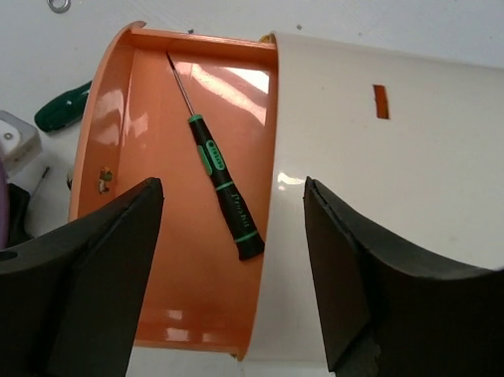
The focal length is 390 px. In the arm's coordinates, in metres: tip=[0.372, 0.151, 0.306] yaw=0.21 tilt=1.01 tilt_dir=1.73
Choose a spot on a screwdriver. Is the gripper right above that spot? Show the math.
Screwdriver: pixel (241, 225)
Going straight down, the gripper lands at: (228, 189)
Gap right in the image ≈ 0.008 m
Gap up in the image ≈ -0.023 m
Image right, in the arm's axes = (cos(yaw), sin(yaw)) = (cos(0.21), sin(0.21)) = (0.978, 0.208)
Image up, in the arm's axes = (-sin(yaw), cos(yaw)) = (-0.208, 0.978)
Move = gap right × image right + gap up × image up = 0.008 × (0.978, 0.208) + (-0.023) × (-0.208, 0.978) = (0.013, -0.021) m
New position = tip + move = (0.372, 0.151) + (0.013, -0.021) = (0.385, 0.130) m
Distance to move = √(0.013² + (-0.021)²) = 0.025 m
Lined up (within 0.02 m)? 0.025 ≥ 0.02, so no
